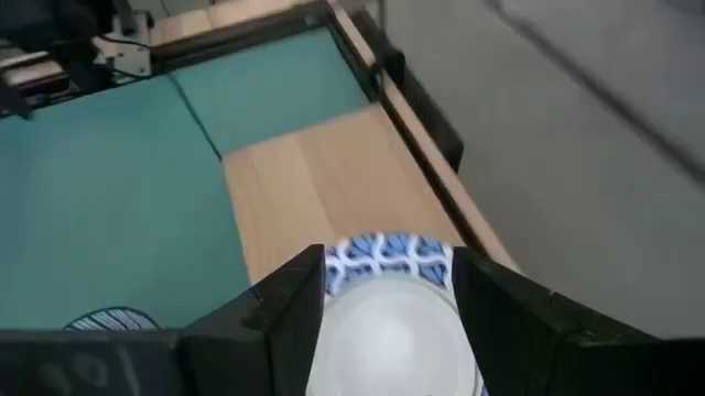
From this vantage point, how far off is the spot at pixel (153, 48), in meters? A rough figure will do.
0.58 m

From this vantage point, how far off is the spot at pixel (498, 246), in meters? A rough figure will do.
0.36 m

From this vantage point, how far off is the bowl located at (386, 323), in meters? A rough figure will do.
0.27 m

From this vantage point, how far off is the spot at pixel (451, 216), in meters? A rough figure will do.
0.37 m

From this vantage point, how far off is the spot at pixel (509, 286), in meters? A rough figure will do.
0.08 m

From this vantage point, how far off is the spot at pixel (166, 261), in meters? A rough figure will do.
0.40 m

